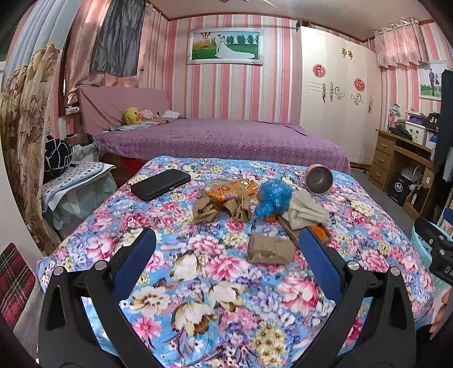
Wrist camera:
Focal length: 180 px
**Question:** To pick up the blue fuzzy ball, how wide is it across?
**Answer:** I'd say 0.05 meters.

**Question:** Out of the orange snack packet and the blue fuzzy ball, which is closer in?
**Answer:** The blue fuzzy ball is closer.

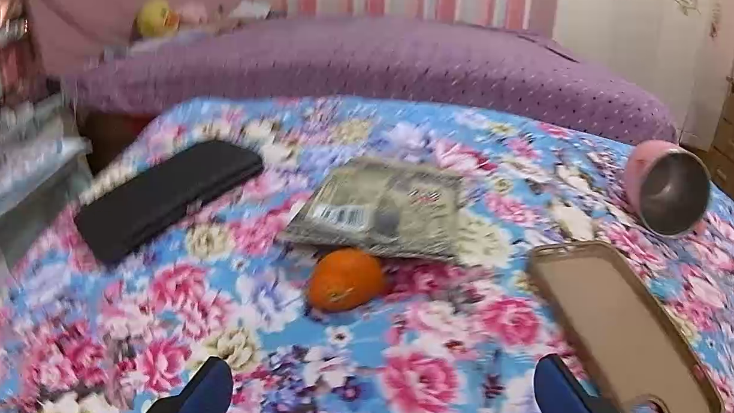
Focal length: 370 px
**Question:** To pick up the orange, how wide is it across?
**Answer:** I'd say 0.04 meters.

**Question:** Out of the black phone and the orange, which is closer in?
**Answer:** The orange is closer.

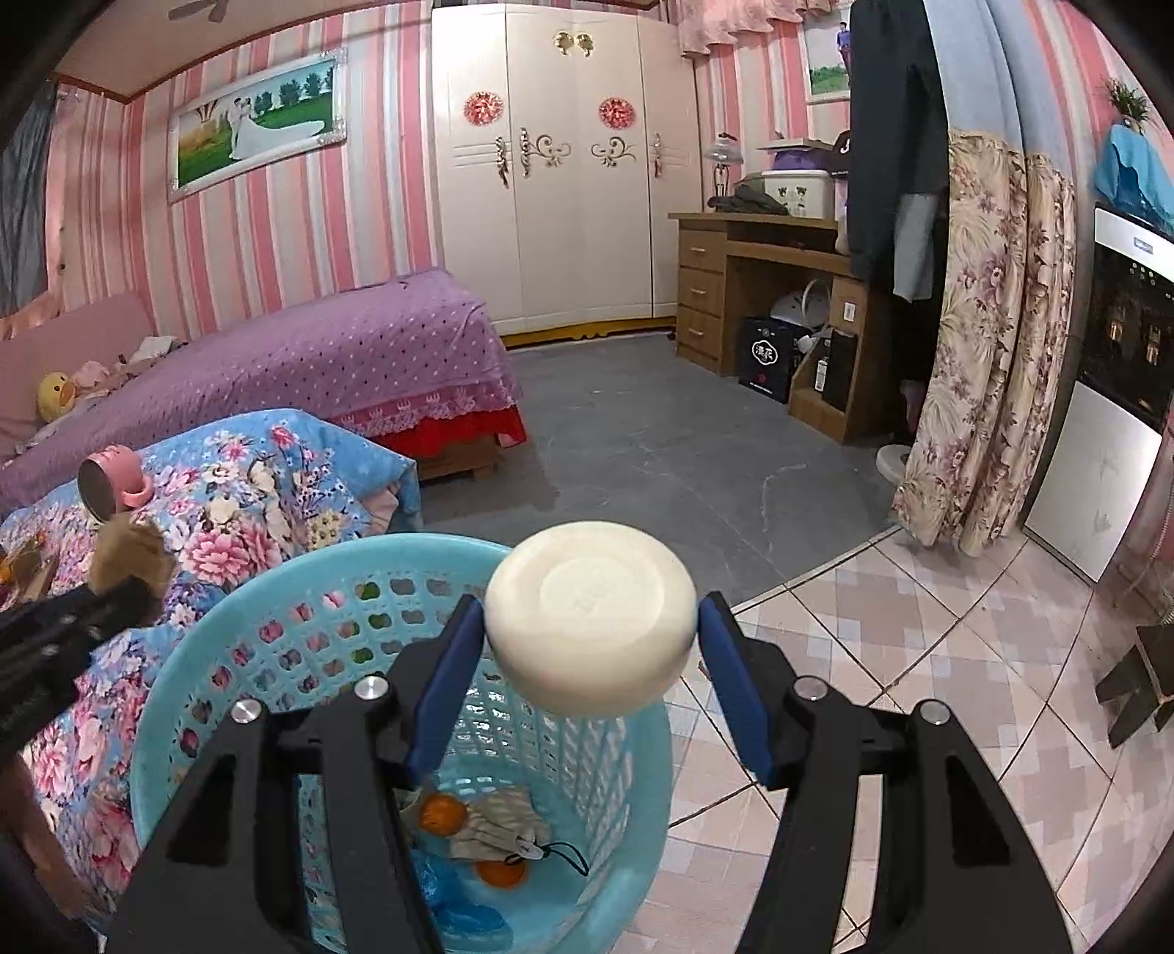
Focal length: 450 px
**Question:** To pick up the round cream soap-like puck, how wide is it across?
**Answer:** I'd say 0.06 meters.

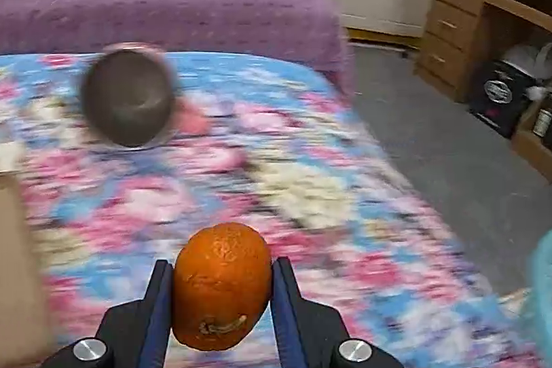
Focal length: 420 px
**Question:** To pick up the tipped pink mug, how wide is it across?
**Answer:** I'd say 0.07 meters.

